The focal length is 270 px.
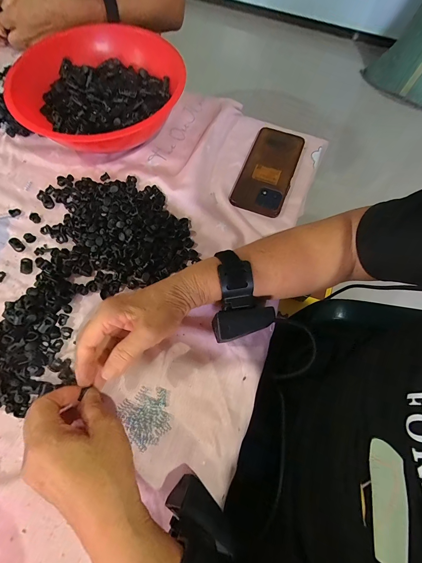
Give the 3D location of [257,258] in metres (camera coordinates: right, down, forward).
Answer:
(0.052, -0.025, 0.296)

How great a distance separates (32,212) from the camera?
381 mm

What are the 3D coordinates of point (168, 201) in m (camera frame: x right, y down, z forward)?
(-0.063, -0.118, 0.390)

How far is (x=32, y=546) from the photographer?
25.3 centimetres

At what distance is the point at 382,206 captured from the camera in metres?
0.298

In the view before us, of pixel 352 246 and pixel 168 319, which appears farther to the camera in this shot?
pixel 352 246

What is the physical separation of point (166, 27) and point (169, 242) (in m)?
0.545

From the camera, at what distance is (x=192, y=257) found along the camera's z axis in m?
0.360

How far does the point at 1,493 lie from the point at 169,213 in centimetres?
36.1

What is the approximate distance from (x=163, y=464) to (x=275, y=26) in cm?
229.8

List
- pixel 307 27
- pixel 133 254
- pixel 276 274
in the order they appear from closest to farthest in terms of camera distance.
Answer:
pixel 276 274
pixel 133 254
pixel 307 27

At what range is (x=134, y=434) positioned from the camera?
0.932ft

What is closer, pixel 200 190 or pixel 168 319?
pixel 168 319

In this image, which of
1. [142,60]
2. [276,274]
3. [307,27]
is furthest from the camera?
[307,27]

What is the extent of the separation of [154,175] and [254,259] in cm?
22.1

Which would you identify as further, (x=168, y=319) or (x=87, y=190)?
(x=87, y=190)

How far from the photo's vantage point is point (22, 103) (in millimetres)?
372

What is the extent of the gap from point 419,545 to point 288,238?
0.264m

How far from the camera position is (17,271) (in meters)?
0.354

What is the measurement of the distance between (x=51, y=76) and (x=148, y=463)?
1.890 feet

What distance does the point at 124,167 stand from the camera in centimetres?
41.4

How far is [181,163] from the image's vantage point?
0.422 meters

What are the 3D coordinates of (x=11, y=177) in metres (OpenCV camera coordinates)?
(-0.309, -0.160, 0.410)
